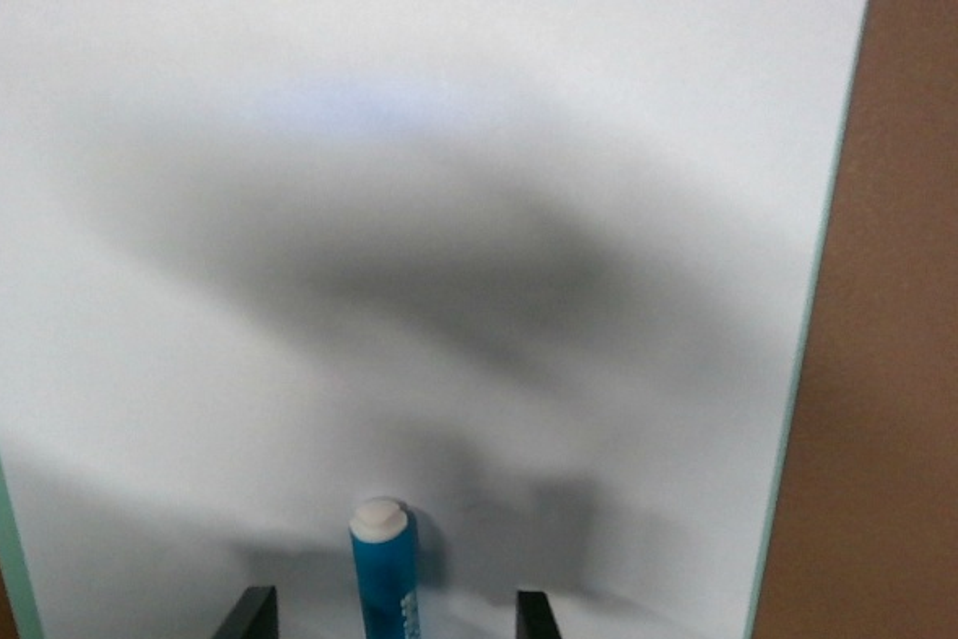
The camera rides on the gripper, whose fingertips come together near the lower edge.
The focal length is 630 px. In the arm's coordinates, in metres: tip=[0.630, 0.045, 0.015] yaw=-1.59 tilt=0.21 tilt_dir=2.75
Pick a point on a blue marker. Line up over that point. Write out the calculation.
Blue marker: at (392, 636)
Where the gripper would land: (400, 618)
Error right in the image ~ -0.002 m
Error up in the image ~ -0.005 m
Image right, in the arm's axes = (cos(yaw), sin(yaw)) = (cos(-1.59), sin(-1.59)) = (-0.019, -1.000)
Image up, in the arm's axes = (-sin(yaw), cos(yaw)) = (1.000, -0.019)
Move = error right * image right + error up * image up = -0.002 * (-0.019, -1.000) + (-0.005) * (1.000, -0.019) = (-0.005, 0.002) m
New position = tip + move = (0.630, 0.045) + (-0.005, 0.002) = (0.625, 0.047) m
Distance to move = sqrt((-0.005)**2 + 0.002**2) = 0.005 m
Lined up before moving (within 0.02 m)? 0.005 < 0.02, so yes
